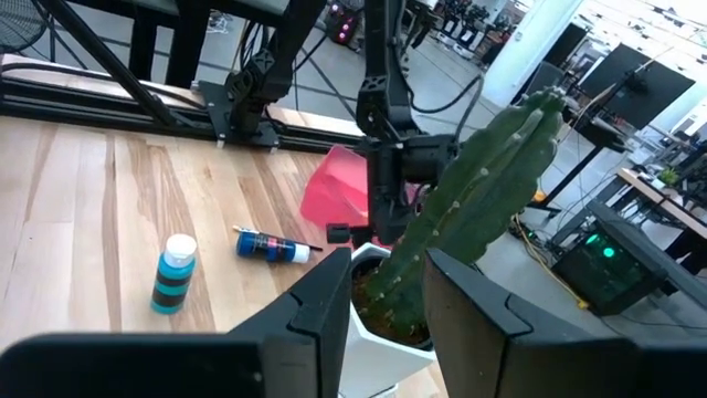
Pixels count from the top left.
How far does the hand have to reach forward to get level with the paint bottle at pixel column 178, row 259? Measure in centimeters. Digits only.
21.4
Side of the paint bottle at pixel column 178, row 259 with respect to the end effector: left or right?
left
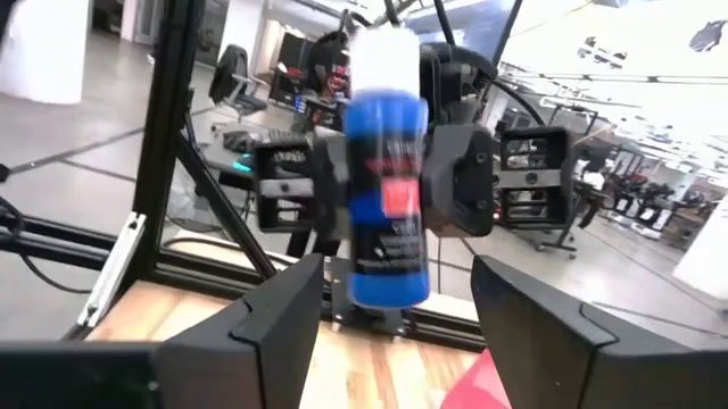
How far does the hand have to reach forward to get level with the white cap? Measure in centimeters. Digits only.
4.6
